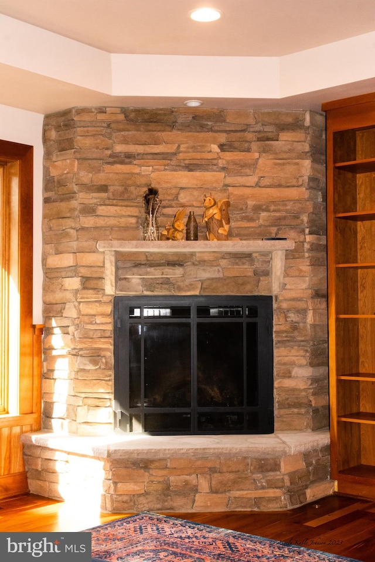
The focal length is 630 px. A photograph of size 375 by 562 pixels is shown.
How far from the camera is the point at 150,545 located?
324cm

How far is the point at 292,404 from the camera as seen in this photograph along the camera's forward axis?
4289 millimetres

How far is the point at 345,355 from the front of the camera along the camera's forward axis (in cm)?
438

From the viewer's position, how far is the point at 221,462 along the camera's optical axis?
388 centimetres

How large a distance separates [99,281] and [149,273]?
34 cm

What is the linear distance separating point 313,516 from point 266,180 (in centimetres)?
220

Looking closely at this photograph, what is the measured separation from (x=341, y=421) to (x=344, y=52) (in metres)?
2.41

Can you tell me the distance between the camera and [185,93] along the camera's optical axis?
160 inches

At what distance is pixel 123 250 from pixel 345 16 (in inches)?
75.8

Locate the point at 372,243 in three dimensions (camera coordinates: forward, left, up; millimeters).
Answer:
(4445, -1315, 264)

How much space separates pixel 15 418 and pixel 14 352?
0.45 metres

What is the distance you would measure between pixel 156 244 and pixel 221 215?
492mm

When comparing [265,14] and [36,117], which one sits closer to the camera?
[265,14]

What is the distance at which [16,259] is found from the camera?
14.4 feet

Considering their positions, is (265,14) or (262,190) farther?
(262,190)

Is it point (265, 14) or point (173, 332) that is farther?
point (173, 332)

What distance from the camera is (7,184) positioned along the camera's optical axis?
439 cm

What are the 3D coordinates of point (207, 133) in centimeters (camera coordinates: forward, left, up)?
(433, -14, 102)

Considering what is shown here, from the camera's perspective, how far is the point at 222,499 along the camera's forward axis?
3.86m

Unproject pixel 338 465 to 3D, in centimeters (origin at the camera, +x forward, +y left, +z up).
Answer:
(422, -102, -124)

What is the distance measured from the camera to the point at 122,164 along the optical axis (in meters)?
4.28
